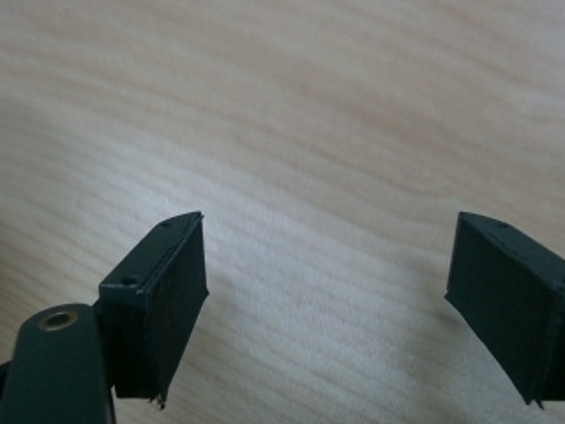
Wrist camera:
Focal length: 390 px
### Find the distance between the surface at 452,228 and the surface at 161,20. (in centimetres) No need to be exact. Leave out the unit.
15

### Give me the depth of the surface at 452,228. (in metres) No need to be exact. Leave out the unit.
0.12

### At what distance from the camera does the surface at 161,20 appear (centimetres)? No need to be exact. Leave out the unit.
17

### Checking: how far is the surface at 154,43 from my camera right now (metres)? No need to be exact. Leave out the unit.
0.16

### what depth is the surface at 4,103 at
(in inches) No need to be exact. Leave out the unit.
6

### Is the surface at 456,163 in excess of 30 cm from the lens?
No.

